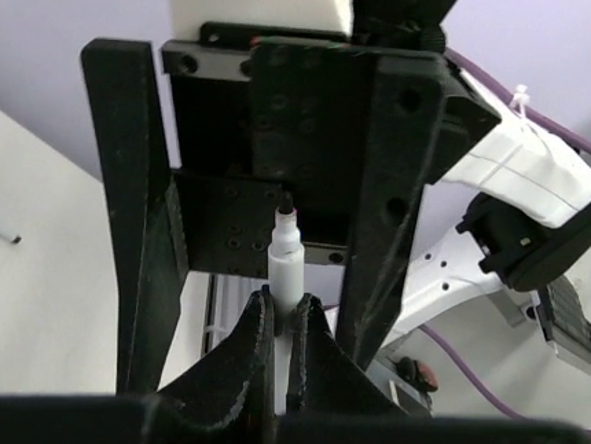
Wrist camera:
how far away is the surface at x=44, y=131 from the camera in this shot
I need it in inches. 28.1
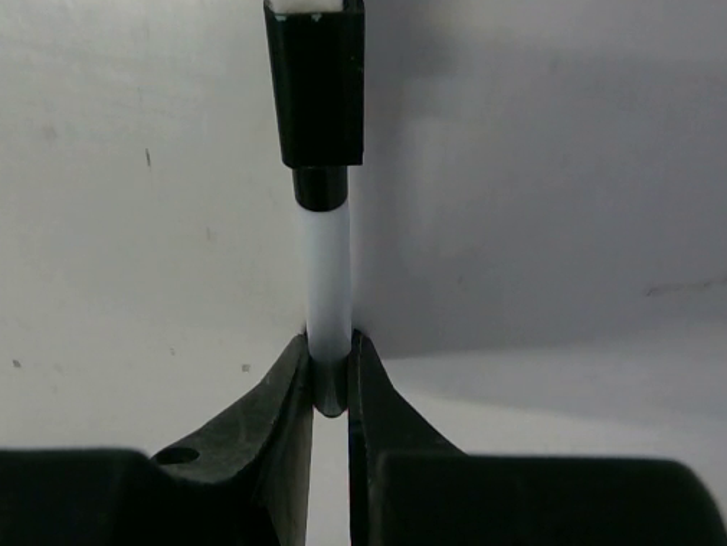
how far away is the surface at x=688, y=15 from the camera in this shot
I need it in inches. 3.0
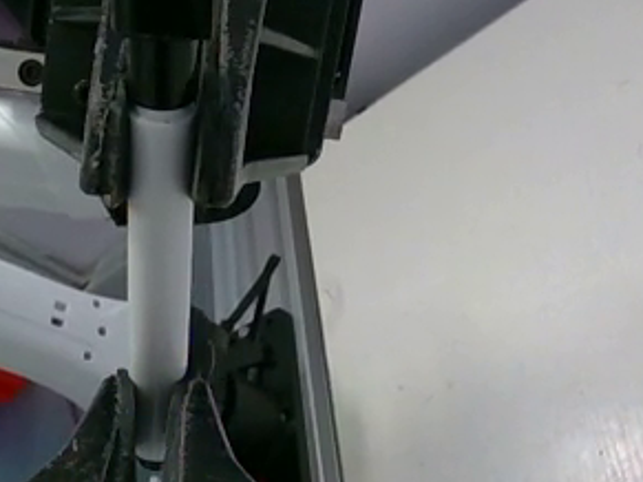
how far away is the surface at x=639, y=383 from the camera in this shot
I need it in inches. 19.5
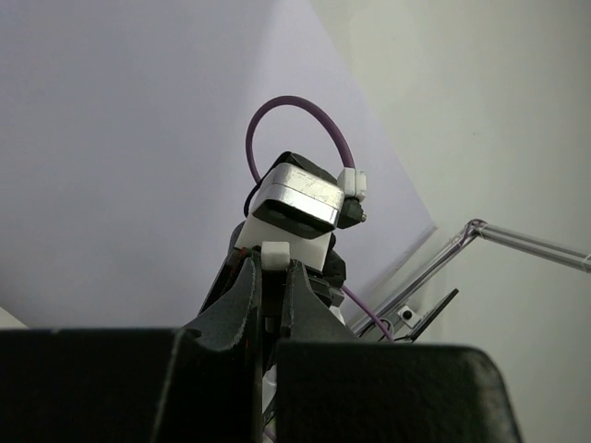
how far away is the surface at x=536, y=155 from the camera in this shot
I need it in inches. 45.1
